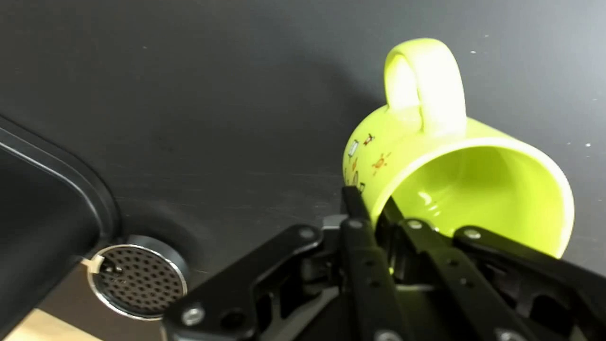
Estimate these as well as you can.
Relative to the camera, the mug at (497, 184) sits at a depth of 18.0 cm.
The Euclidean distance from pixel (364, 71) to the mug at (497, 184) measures 12.6 cm.
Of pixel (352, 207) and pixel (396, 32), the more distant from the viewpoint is pixel (396, 32).
